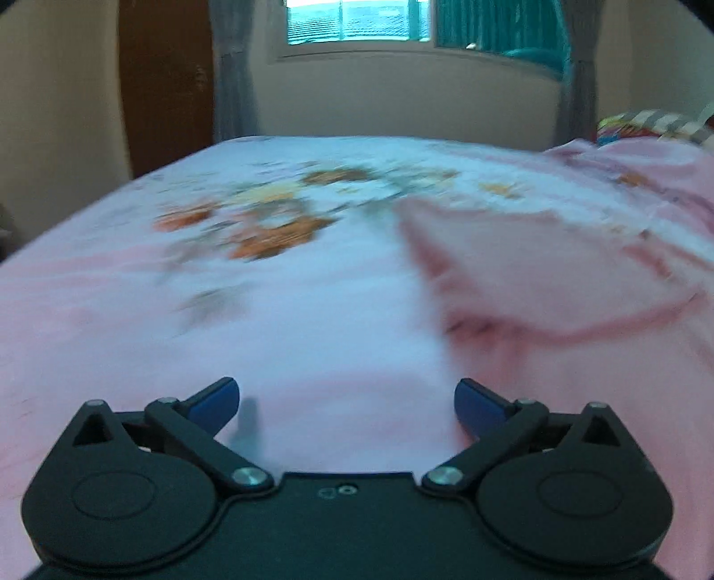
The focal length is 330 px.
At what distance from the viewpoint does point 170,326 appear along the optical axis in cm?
19.9

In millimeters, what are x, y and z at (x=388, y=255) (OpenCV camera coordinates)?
(32, -39, 269)

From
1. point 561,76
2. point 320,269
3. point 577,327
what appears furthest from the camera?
point 561,76

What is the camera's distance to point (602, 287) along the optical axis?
22.0 cm

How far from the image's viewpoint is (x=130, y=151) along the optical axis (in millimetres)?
1727

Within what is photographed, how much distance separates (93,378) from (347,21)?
196.2 cm

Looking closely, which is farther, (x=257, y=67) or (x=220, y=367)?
(x=257, y=67)

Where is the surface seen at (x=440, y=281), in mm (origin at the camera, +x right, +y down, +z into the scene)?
(62, -15, 221)

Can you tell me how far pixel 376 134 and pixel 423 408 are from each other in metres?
1.682

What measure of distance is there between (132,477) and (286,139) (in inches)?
43.09

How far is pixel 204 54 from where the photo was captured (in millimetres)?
1338

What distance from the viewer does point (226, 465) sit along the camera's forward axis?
0.063 m

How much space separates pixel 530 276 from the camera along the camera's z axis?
0.233 meters

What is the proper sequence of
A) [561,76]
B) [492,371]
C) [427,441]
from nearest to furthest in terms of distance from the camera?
[427,441] < [492,371] < [561,76]

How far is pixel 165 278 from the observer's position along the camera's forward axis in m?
0.251

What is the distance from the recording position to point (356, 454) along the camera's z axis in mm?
128

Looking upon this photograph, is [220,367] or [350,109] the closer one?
[220,367]

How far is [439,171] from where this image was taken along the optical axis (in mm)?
545

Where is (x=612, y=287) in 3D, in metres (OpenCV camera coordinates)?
(0.228, -0.013, 0.221)

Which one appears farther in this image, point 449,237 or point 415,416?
point 449,237

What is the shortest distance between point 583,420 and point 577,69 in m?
1.911

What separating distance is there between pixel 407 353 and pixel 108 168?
241.6 centimetres

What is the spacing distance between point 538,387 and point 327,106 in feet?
5.722
